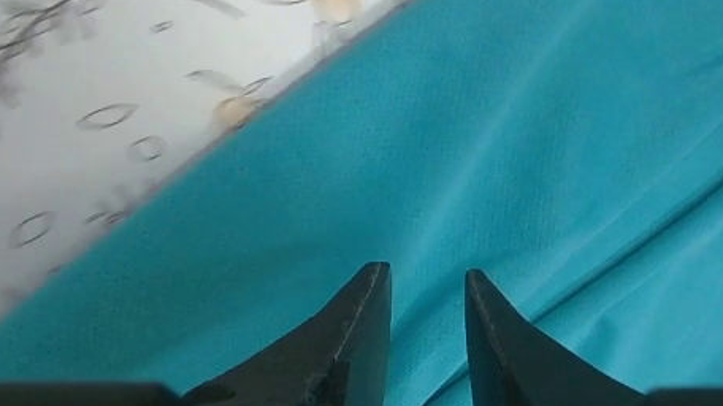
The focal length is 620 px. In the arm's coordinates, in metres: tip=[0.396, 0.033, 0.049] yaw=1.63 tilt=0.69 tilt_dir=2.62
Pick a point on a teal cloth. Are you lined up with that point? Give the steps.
Teal cloth: pixel (665, 114)
Where the gripper would land if it went straight down: (385, 242)
Error right in the picture ≈ 0.098 m
Error up in the picture ≈ 0.028 m
Picture right, in the arm's axes = (cos(yaw), sin(yaw)) = (cos(1.63), sin(1.63)) = (-0.059, 0.998)
Picture up, in the arm's axes = (-sin(yaw), cos(yaw)) = (-0.998, -0.059)
Move = error right × picture right + error up × picture up = 0.098 × (-0.059, 0.998) + 0.028 × (-0.998, -0.059) = (-0.034, 0.096) m
Goal = tip + move = (0.396, 0.033) + (-0.034, 0.096) = (0.362, 0.129) m
Distance to move = √((-0.034)² + 0.096²) = 0.102 m
Lined up (within 0.02 m)? 0.102 ≥ 0.02, so no
